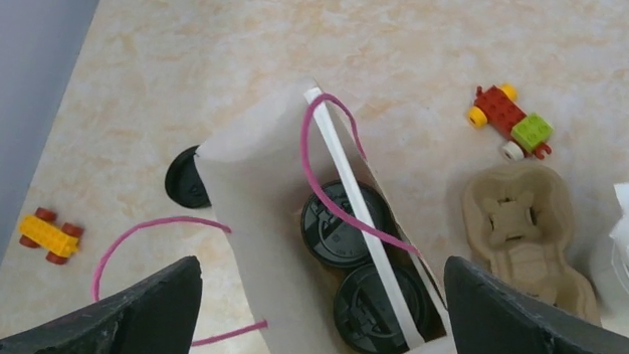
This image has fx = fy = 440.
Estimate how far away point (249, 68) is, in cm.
68.0
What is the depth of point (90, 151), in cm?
71.4
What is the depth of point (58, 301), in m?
0.65
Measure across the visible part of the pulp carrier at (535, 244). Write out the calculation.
Real span ≈ 9.1 cm
Edges: (480, 259), (570, 236)
Apparent span = √((570 - 480)² + (259 - 236)²) = 93 px
